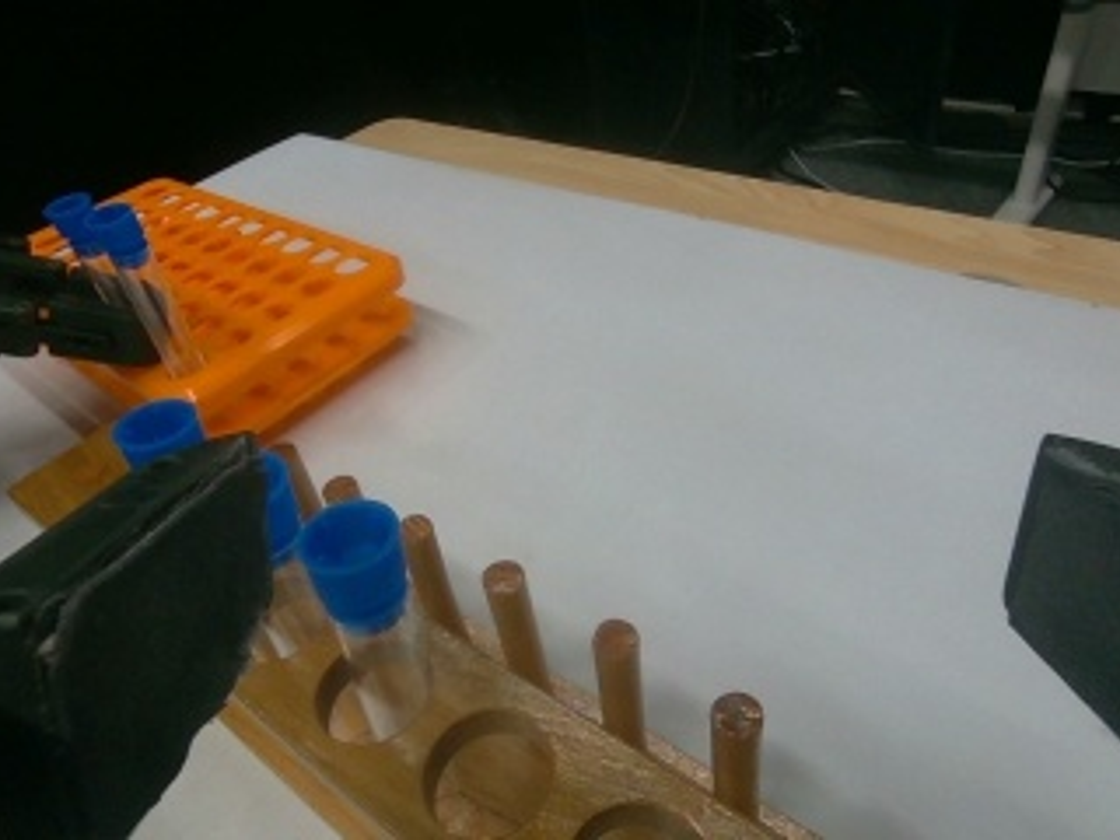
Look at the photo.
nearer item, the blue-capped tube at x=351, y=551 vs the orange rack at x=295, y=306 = blue-capped tube
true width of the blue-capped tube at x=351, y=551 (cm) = 1.3
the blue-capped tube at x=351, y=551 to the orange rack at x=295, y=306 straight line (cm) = 24.0
